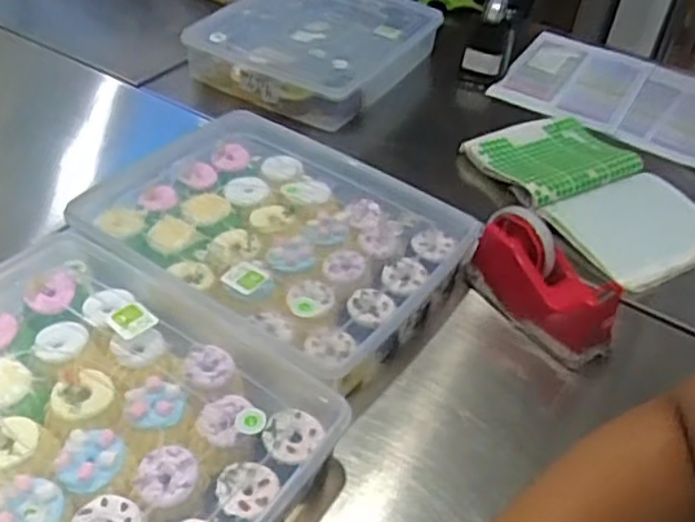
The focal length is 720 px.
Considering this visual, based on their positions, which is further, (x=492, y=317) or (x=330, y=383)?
(x=492, y=317)

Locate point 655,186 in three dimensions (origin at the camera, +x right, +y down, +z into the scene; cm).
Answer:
(43.2, -10.4, 101.5)

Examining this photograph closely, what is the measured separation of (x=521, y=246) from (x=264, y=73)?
480 millimetres

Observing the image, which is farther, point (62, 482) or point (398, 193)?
point (398, 193)

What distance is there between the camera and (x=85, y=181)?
1.095 m

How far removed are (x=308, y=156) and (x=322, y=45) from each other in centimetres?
29.4

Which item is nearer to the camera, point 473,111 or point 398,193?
point 398,193

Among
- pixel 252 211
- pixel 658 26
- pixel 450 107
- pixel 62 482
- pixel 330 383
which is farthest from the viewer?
pixel 658 26

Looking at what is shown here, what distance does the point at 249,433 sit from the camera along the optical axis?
578 mm

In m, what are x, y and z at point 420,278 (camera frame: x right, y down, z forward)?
(0.076, 0.018, 0.750)

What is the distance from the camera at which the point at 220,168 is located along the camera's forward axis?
0.869m

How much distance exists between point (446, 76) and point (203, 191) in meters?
0.563

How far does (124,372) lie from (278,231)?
0.760 ft

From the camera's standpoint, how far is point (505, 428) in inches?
27.15

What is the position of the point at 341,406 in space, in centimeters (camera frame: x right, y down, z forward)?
(-0.5, 12.0, 59.6)

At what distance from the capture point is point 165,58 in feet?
4.915

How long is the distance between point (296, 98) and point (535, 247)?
455 mm

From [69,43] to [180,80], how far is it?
566 mm

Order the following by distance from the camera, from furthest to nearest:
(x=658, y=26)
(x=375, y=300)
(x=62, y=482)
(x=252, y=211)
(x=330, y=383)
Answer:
1. (x=658, y=26)
2. (x=252, y=211)
3. (x=375, y=300)
4. (x=330, y=383)
5. (x=62, y=482)

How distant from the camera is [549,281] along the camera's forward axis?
2.463ft

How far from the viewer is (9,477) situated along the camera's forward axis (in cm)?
54.0

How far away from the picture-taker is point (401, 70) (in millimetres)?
1183

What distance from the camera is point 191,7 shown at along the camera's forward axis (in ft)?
4.531
